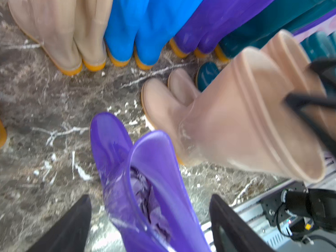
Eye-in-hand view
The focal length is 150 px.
- the upright purple boot at (111, 144) depth along approach from the gripper tips: 19.6 centimeters
- left/right shift for the upright purple boot at (111, 144): 7.9 centimeters left
